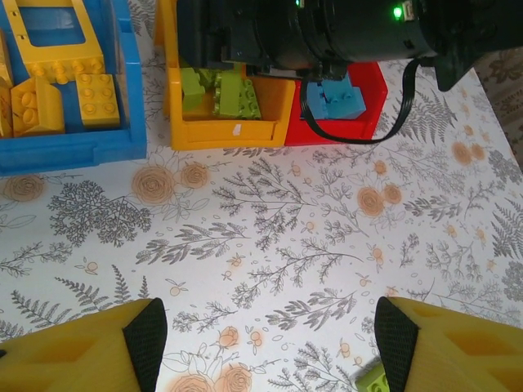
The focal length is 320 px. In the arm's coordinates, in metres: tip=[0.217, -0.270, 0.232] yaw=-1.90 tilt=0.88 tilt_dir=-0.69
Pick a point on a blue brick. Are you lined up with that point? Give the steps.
Blue brick: pixel (335, 98)
Spot straight below the gripper: (174, 315)
Offset right in the picture ≈ 0.160 m
Offset up in the picture ≈ 0.240 m
Picture right, in the arm's axes = (cos(yaw), sin(yaw)) = (cos(-1.90), sin(-1.90)) = (-0.323, -0.946)
Picture up, in the arm's axes = (-sin(yaw), cos(yaw)) = (0.946, -0.323)
Move = offset right × picture right + offset up × picture up = 0.160 × (-0.323, -0.946) + 0.240 × (0.946, -0.323) = (0.175, -0.229) m
Goal = tip + move = (0.217, -0.270) + (0.175, -0.229) = (0.392, -0.499) m
Distance to move = √(0.175² + (-0.229)²) = 0.288 m
Lined up (within 0.02 m)? 0.288 ≥ 0.02, so no
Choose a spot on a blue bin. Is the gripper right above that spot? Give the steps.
Blue bin: pixel (73, 147)
Spot straight below the gripper: (174, 315)
Offset right in the picture ≈ -0.094 m
Offset up in the picture ≈ 0.122 m
Picture right, in the arm's axes = (cos(yaw), sin(yaw)) = (cos(-1.90), sin(-1.90)) = (-0.323, -0.946)
Picture up, in the arm's axes = (-sin(yaw), cos(yaw)) = (0.946, -0.323)
Move = offset right × picture right + offset up × picture up = -0.094 × (-0.323, -0.946) + 0.122 × (0.946, -0.323) = (0.146, 0.050) m
Goal = tip + move = (0.217, -0.270) + (0.146, 0.050) = (0.363, -0.220) m
Distance to move = √(0.146² + 0.050²) = 0.154 m
Lined up (within 0.02 m)? 0.154 ≥ 0.02, so no
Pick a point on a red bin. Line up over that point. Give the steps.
Red bin: pixel (372, 90)
Spot straight below the gripper: (174, 315)
Offset right in the picture ≈ 0.197 m
Offset up in the picture ≈ 0.245 m
Picture right, in the arm's axes = (cos(yaw), sin(yaw)) = (cos(-1.90), sin(-1.90)) = (-0.323, -0.946)
Picture up, in the arm's axes = (-sin(yaw), cos(yaw)) = (0.946, -0.323)
Move = offset right × picture right + offset up × picture up = 0.197 × (-0.323, -0.946) + 0.245 × (0.946, -0.323) = (0.168, -0.265) m
Goal = tip + move = (0.217, -0.270) + (0.168, -0.265) = (0.385, -0.535) m
Distance to move = √(0.168² + (-0.265)²) = 0.314 m
Already lined up (within 0.02 m)? 0.314 ≥ 0.02, so no
